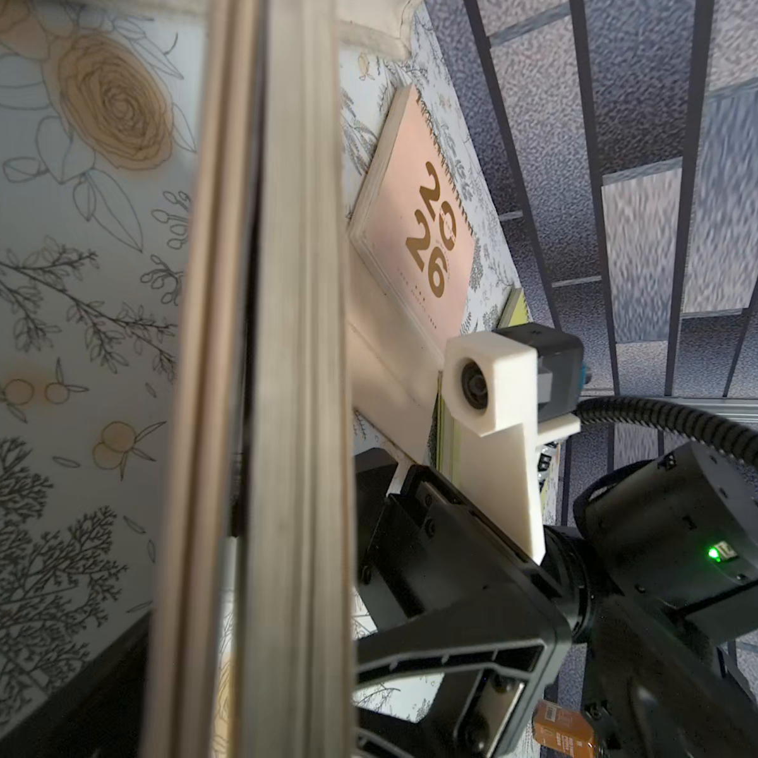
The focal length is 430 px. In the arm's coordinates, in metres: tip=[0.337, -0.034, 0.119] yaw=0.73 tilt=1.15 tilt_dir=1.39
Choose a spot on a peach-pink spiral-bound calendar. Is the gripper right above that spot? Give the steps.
Peach-pink spiral-bound calendar: at (411, 235)
Where the gripper would land: (131, 556)
Error right in the picture ~ 0.168 m
Error up in the picture ~ 0.167 m
Picture right, in the arm's axes = (cos(yaw), sin(yaw)) = (cos(0.73), sin(0.73)) = (0.745, 0.667)
Picture up, in the arm's axes = (-sin(yaw), cos(yaw)) = (-0.667, 0.745)
Move = error right * picture right + error up * picture up = 0.168 * (0.745, 0.667) + 0.167 * (-0.667, 0.745) = (0.014, 0.236) m
New position = tip + move = (0.337, -0.034) + (0.014, 0.236) = (0.351, 0.202) m
Length of the move = sqrt(0.014**2 + 0.236**2) = 0.236 m
Lined up (within 0.02 m)? 0.236 >= 0.02, so no
